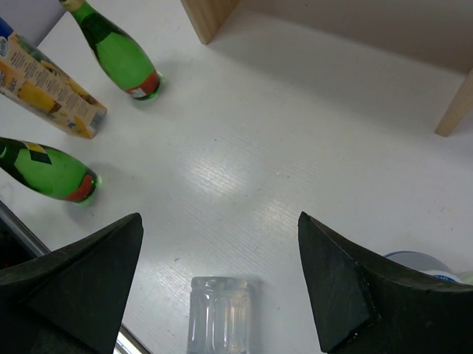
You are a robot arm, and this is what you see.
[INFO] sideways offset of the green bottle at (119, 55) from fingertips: 154mm left
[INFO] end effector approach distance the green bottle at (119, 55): 335mm
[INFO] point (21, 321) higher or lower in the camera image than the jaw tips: lower
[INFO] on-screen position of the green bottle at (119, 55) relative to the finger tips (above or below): above
